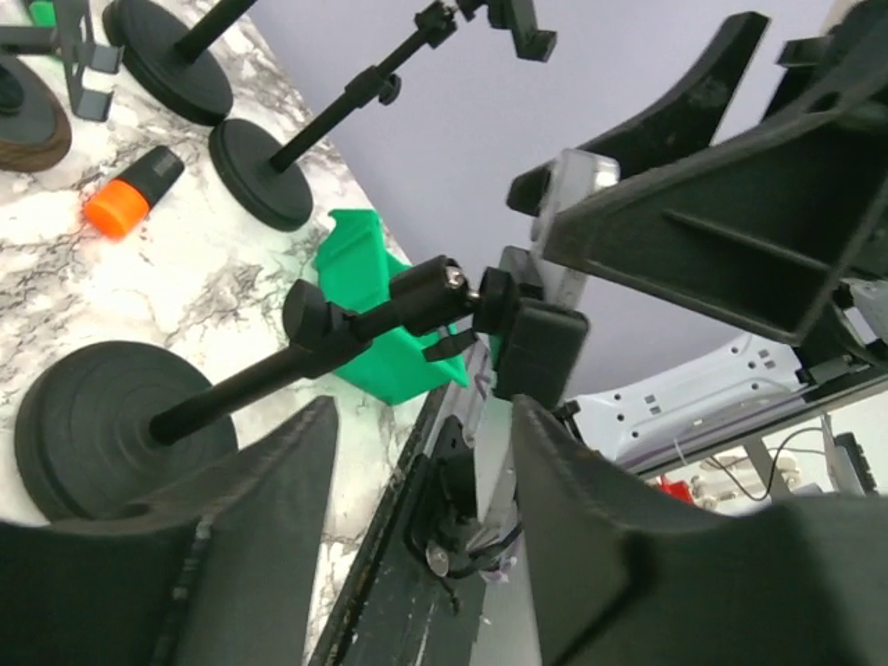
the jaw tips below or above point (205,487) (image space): Above
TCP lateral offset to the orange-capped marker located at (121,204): Left 19.2 cm
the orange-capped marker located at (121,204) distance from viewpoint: 32.8 cm
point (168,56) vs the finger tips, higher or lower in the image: Higher
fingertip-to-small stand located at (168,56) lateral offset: Left 22.3 cm
